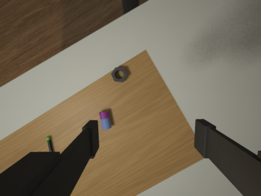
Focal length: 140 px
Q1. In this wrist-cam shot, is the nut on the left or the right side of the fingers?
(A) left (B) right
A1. A

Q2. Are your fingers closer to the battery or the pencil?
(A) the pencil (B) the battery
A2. B

